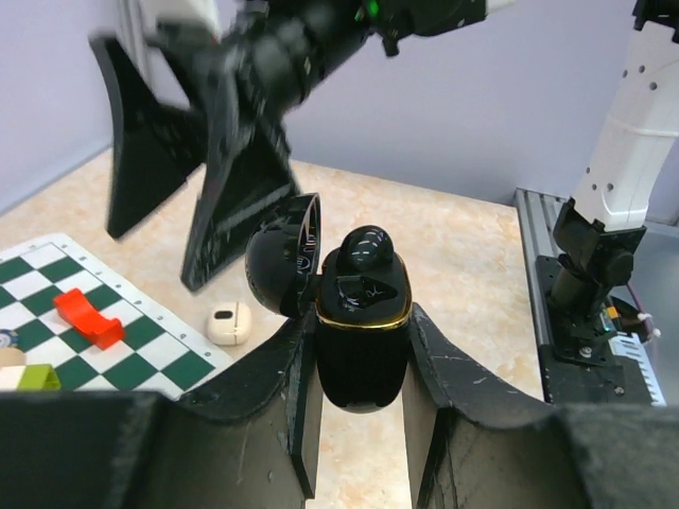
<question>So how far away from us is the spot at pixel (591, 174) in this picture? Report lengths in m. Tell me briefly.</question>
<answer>Maybe 0.467 m.</answer>
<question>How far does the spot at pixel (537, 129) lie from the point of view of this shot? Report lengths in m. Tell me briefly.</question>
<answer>It's 0.770 m away.</answer>
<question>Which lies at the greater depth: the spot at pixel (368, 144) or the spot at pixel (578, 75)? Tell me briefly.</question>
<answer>The farther one is the spot at pixel (368, 144).</answer>
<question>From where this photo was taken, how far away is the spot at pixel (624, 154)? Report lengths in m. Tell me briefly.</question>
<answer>The spot at pixel (624, 154) sits about 0.422 m away.</answer>
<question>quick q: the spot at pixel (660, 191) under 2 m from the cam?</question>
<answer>Yes.</answer>
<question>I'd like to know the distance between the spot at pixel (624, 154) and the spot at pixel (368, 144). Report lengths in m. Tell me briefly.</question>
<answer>Around 0.496 m.</answer>
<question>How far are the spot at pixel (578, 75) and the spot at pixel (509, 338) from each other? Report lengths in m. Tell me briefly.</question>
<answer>My estimate is 0.456 m.</answer>
